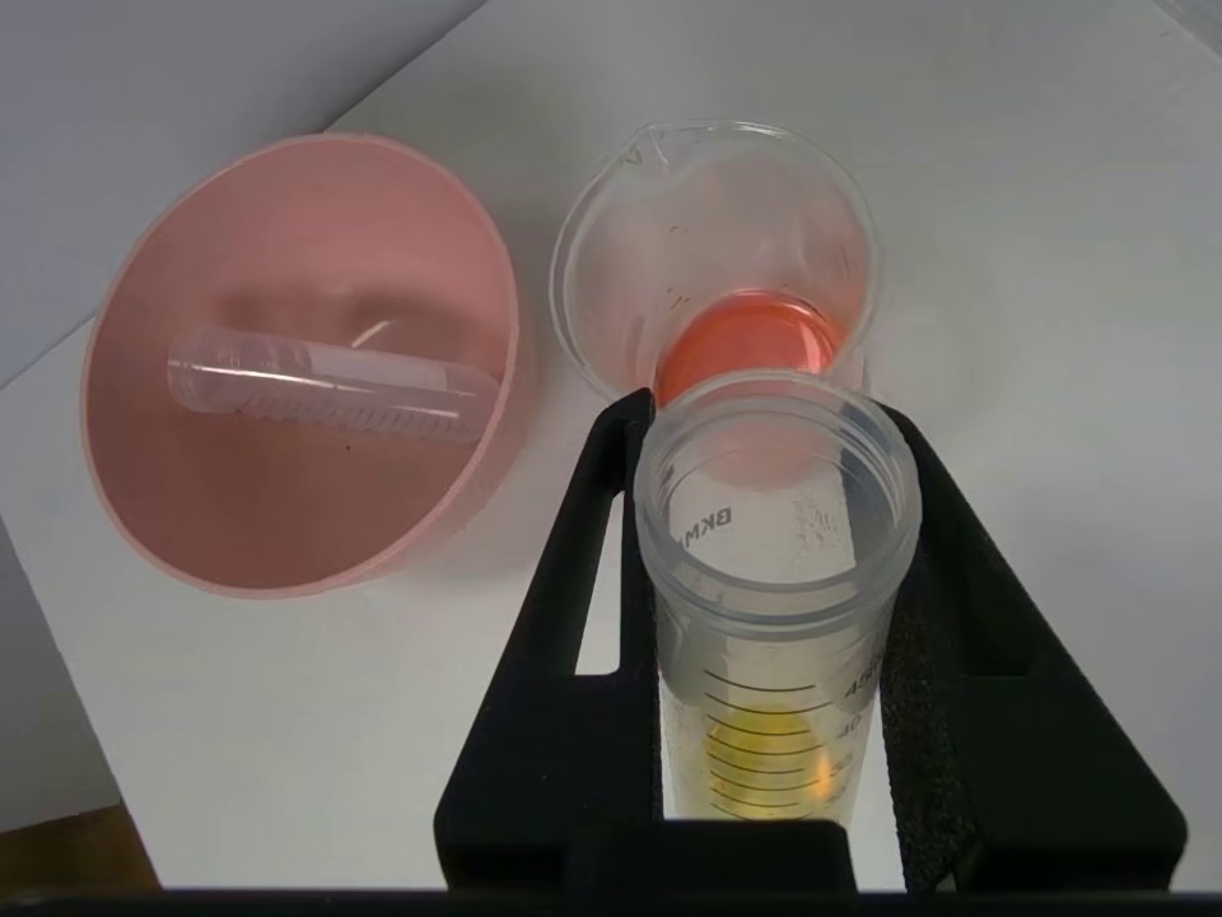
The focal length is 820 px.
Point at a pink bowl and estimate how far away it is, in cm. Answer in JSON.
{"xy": [330, 246], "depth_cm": 30.2}
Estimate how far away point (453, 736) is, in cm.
30.0
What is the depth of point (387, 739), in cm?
30.4
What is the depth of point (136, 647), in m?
0.332
